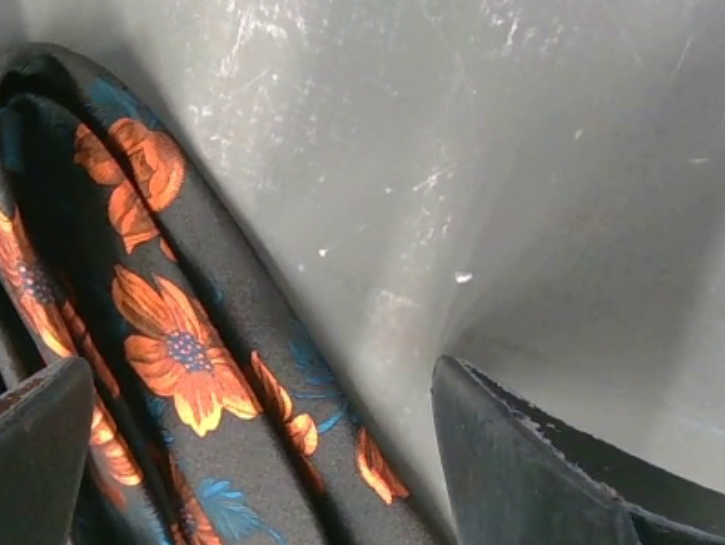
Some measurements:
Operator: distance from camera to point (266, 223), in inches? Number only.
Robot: 6.1
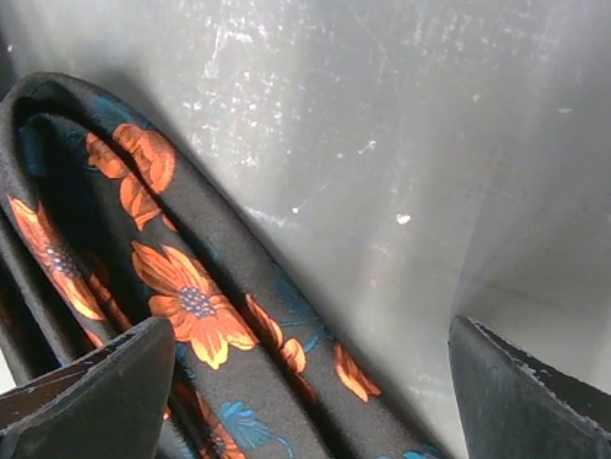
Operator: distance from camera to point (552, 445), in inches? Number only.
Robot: 3.3
